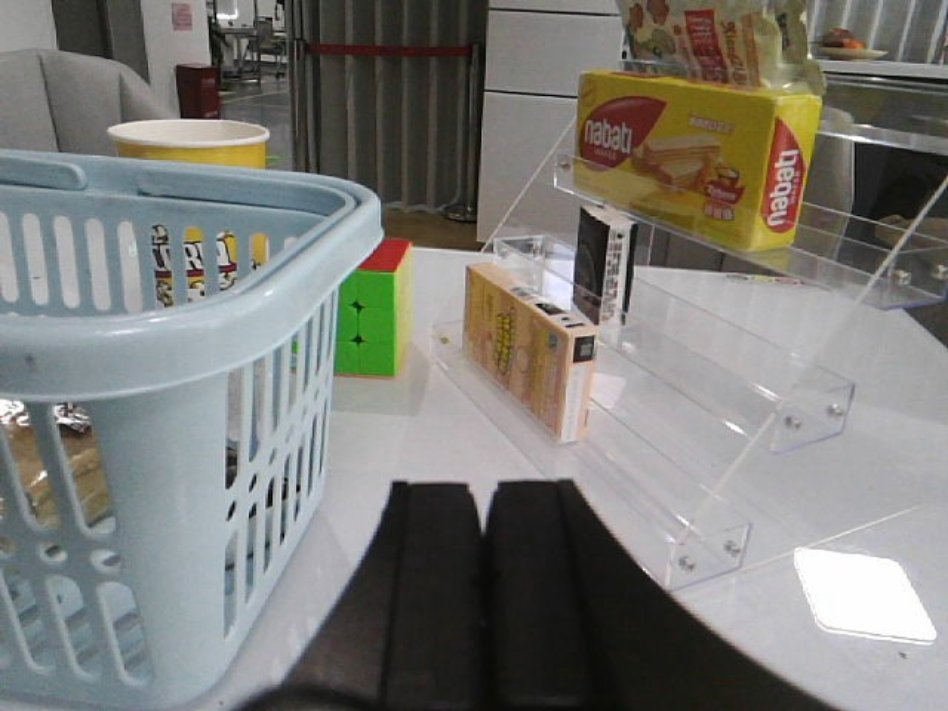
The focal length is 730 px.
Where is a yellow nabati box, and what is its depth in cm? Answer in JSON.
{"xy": [708, 159], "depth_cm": 45.9}
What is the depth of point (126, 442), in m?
0.226
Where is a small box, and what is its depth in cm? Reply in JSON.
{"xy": [531, 344], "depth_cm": 51.1}
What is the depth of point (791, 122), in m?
0.417
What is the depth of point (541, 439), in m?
0.512
